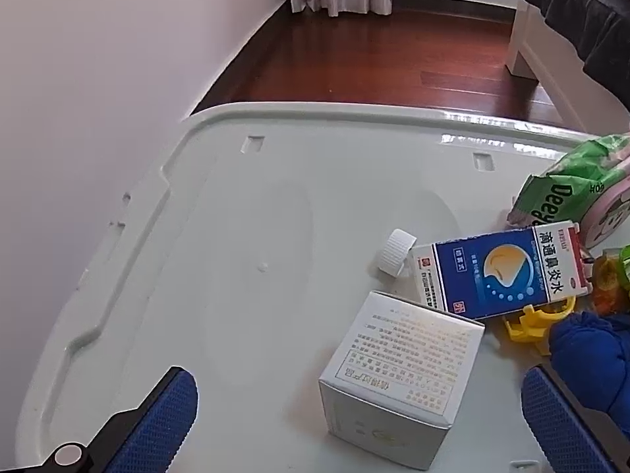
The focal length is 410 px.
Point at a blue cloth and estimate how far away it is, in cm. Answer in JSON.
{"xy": [613, 363], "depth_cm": 18.4}
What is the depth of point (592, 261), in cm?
26.8
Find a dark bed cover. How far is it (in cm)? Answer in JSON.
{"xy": [605, 8], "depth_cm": 57.6}
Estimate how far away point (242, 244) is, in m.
0.305
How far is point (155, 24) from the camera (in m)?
0.679
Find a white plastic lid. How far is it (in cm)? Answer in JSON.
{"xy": [397, 247], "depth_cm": 27.9}
